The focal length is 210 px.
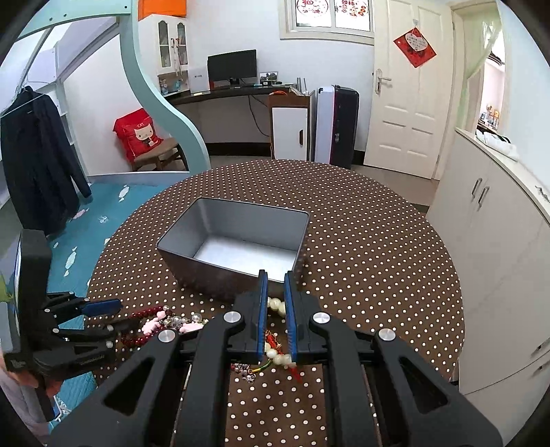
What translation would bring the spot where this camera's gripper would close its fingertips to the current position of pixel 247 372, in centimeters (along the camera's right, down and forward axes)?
(-2.6, 10.0, 3.1)

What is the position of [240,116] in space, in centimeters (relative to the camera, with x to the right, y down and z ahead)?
(-37.8, -118.5, 210.9)

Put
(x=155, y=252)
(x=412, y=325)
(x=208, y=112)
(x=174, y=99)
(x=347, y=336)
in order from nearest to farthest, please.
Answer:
(x=347, y=336), (x=412, y=325), (x=155, y=252), (x=174, y=99), (x=208, y=112)

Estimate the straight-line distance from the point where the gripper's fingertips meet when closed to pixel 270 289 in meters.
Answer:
0.061

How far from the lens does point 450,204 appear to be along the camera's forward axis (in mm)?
878

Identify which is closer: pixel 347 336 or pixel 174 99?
pixel 347 336

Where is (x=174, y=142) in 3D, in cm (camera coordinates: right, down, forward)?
(-86.1, -70.0, 158.9)

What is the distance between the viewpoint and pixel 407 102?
57.93 inches

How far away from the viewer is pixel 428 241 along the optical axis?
26.8 centimetres

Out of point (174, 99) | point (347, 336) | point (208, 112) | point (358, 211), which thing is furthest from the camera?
point (208, 112)

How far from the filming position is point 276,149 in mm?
1641

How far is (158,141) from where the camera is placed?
1603 millimetres

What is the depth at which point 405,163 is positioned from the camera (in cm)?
187.1

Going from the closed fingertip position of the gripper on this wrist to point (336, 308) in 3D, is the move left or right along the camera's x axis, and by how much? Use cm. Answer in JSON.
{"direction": "right", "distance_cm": 6.6}

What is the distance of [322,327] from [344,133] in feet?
5.789

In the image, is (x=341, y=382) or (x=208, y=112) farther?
(x=208, y=112)

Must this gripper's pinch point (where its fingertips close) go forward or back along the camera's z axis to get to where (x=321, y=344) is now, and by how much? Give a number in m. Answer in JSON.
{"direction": "back", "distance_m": 0.064}

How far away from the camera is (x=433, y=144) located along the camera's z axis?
5.329 feet

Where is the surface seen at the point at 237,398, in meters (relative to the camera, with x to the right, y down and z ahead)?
(-0.033, 0.156, 0.140)

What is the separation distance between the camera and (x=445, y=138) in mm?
1525

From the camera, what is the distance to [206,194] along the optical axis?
394mm

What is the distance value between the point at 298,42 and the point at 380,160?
1454mm

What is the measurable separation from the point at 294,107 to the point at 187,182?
125.1 cm

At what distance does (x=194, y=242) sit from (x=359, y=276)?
214mm

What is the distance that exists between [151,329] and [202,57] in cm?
244.7

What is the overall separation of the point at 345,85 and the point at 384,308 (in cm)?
209.2

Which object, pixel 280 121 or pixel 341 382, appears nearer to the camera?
pixel 341 382
